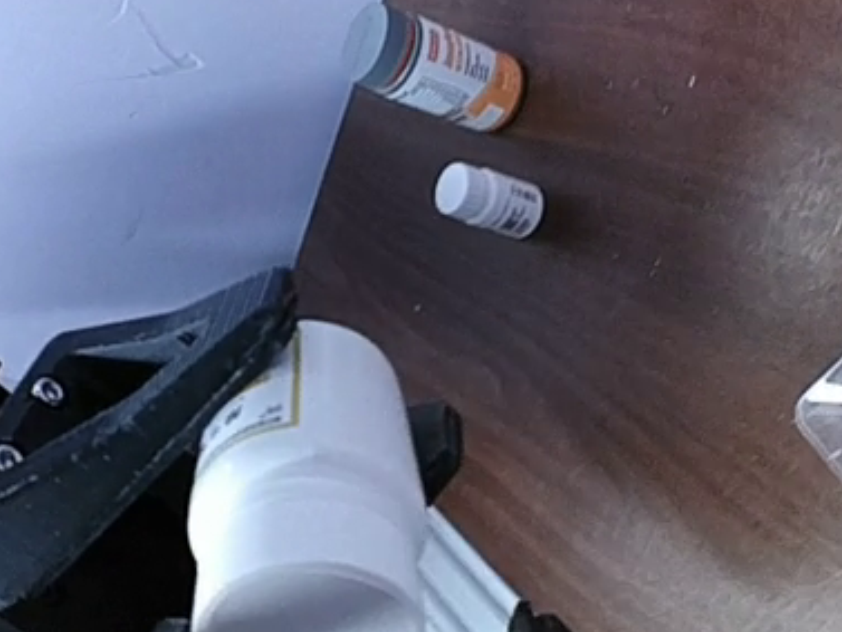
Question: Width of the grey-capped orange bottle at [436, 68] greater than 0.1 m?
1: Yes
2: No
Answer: 2

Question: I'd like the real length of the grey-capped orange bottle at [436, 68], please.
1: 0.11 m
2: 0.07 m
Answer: 1

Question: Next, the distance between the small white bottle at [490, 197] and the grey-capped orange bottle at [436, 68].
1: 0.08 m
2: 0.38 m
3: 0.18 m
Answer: 1

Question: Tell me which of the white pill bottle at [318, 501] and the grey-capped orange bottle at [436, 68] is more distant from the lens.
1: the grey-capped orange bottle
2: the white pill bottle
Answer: 1

